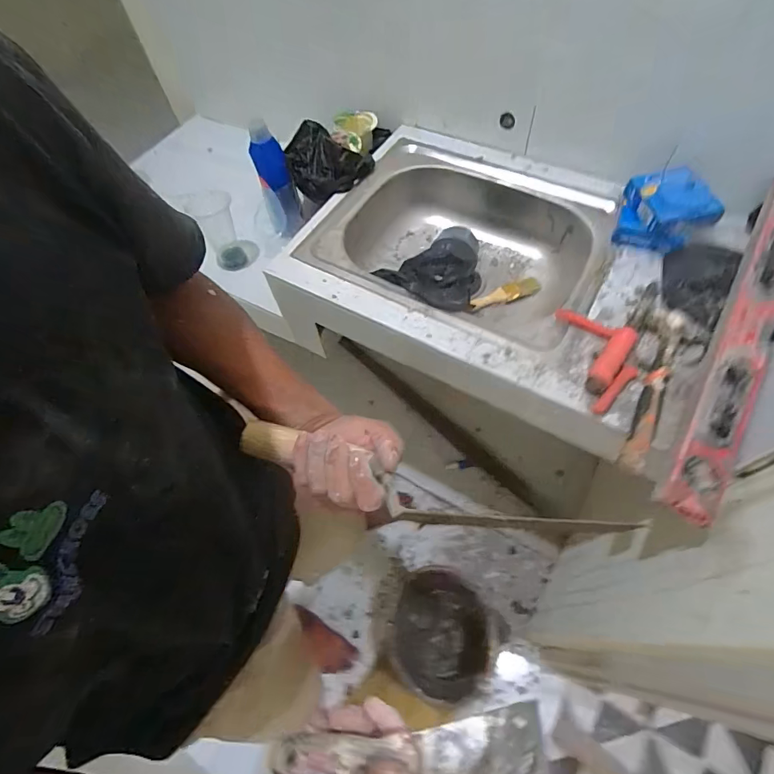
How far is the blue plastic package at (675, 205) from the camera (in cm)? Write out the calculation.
Opposite edges: (618, 210), (724, 210)
Physical span ~ 17.7 cm
Apparent span = 724 - 618 = 106 px
Focal length ~ 430 px
Distance = focal length * physical span / apparent span = 430 * 17.7 / 106 = 71.8 cm
